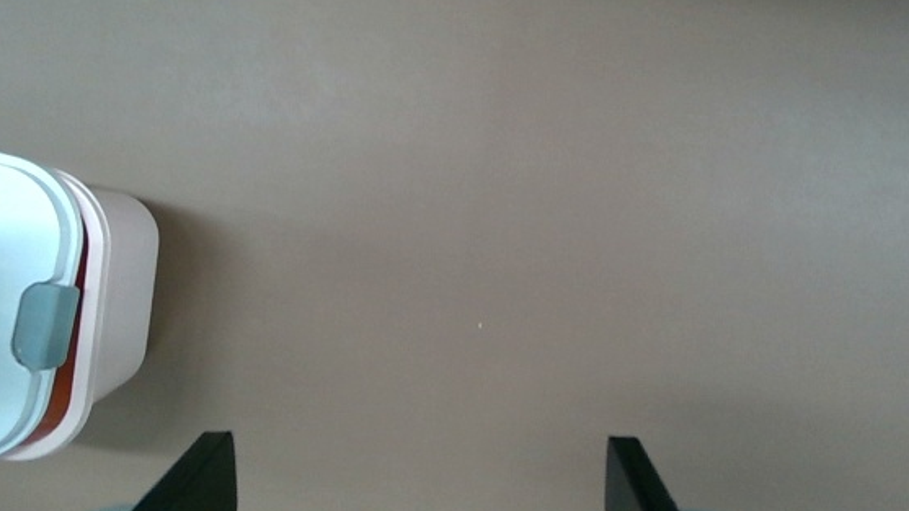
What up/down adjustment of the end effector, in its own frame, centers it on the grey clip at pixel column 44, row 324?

down 5.3 cm

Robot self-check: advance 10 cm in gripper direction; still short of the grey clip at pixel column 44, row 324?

yep

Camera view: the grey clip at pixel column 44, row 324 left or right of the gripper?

left

